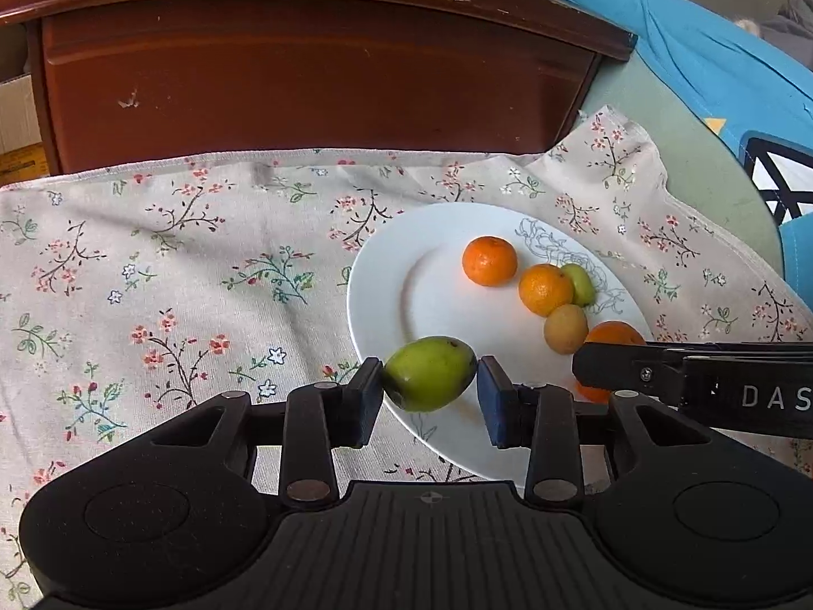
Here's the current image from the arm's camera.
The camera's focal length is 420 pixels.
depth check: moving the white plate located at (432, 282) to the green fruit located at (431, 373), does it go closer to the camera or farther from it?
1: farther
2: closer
2
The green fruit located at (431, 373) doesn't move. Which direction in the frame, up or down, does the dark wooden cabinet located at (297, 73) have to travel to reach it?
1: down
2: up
1
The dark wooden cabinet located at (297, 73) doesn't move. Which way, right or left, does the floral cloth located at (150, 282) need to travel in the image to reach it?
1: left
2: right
2
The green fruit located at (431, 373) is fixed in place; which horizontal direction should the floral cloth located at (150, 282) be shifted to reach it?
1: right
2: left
1
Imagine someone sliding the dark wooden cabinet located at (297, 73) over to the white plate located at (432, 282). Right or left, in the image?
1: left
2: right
2
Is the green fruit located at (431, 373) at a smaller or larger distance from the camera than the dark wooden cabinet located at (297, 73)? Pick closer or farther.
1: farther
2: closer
2
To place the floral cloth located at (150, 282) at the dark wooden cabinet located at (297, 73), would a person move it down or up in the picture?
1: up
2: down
1
